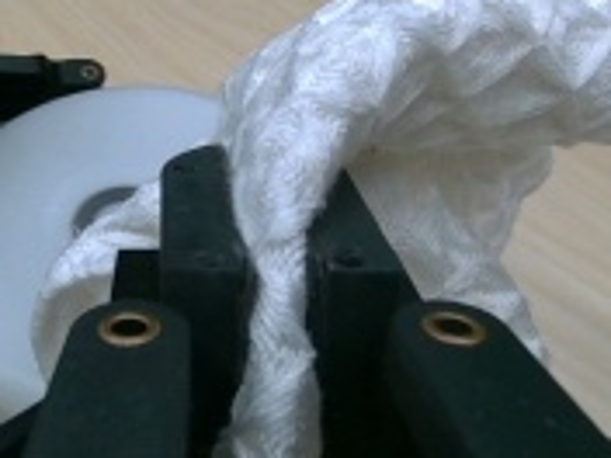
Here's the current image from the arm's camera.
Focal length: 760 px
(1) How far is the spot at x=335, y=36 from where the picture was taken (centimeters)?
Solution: 9.6
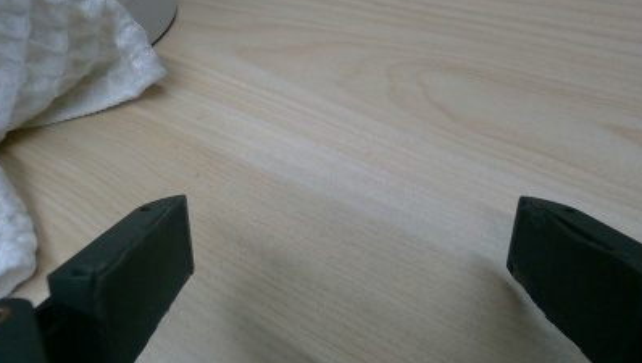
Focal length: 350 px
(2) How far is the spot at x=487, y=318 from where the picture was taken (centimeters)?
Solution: 9.5
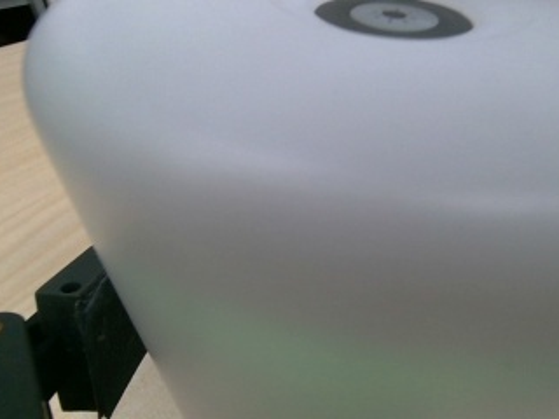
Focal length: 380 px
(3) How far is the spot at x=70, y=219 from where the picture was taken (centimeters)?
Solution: 19.9
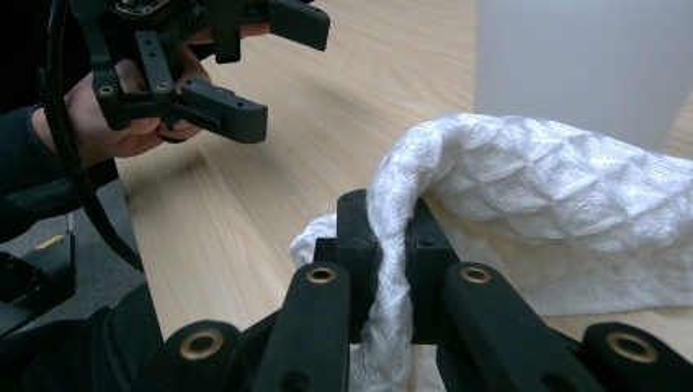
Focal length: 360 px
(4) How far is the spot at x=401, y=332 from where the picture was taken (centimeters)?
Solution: 7.7
